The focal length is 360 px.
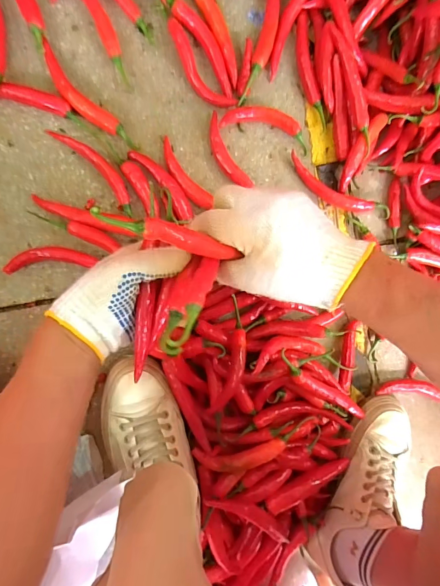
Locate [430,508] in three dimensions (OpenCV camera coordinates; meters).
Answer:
(0.242, 0.248, 0.414)

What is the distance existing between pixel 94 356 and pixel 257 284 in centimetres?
16.1

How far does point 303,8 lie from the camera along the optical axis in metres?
0.498

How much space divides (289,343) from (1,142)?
0.463 metres

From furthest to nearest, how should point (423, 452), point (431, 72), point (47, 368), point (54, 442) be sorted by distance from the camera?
1. point (423, 452)
2. point (431, 72)
3. point (47, 368)
4. point (54, 442)

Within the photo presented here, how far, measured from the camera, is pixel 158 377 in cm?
46.8

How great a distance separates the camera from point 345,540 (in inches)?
18.67

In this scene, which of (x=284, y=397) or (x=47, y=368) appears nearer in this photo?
(x=47, y=368)

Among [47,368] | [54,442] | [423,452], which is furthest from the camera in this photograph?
[423,452]

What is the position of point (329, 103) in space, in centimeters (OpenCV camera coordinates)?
(15.4, -26.7, 50.5)

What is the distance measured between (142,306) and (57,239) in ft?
0.727

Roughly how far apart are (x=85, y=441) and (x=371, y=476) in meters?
0.393

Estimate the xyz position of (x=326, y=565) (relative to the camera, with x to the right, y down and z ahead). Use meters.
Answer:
(0.146, 0.375, 0.494)

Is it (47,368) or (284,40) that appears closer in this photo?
(47,368)

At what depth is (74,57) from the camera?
471mm

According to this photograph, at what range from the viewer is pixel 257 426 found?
1.573ft

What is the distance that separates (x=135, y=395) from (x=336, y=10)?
0.578 meters

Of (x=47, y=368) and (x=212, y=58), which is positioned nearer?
(x=47, y=368)

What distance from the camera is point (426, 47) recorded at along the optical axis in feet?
1.531

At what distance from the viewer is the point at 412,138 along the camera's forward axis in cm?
52.2

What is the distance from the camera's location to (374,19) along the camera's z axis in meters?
0.487

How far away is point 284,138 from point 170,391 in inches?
15.34

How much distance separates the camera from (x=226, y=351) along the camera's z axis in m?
0.470
